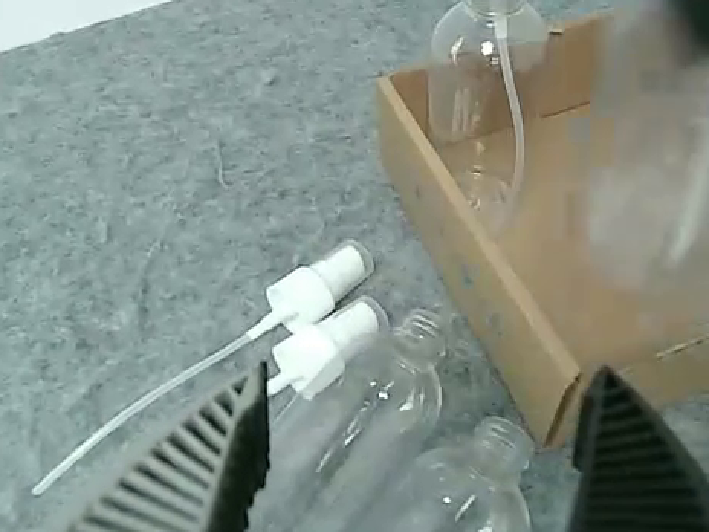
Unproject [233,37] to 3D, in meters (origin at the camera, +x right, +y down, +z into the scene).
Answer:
(-0.063, -0.117, 0.355)

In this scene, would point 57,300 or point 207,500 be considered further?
point 57,300

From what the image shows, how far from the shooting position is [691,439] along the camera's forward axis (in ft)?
0.70

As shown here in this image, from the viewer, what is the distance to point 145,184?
300 millimetres

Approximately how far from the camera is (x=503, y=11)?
0.21 meters

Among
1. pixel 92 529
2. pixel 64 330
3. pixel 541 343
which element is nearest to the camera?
pixel 92 529

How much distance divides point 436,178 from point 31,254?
0.17 m

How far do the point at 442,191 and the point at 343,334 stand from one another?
0.195 feet

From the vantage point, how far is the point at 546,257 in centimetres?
26.2

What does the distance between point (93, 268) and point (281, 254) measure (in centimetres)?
7.7

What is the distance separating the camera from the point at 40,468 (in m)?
0.23

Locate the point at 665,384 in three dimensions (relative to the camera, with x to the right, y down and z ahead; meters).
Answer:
(0.095, 0.036, 0.213)

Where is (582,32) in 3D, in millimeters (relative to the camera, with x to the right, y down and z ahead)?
(96, -98, 293)

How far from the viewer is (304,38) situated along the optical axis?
0.35 meters

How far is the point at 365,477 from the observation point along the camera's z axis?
0.710 ft

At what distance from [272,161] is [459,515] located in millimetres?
166

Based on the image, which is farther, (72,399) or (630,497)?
(72,399)

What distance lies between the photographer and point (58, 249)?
283mm

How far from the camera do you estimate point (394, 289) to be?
0.836 feet

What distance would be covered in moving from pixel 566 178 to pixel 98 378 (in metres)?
0.20

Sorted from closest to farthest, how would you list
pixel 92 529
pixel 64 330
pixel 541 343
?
1. pixel 92 529
2. pixel 541 343
3. pixel 64 330

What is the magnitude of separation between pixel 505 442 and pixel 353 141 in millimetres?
146

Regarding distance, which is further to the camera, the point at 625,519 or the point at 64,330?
the point at 64,330
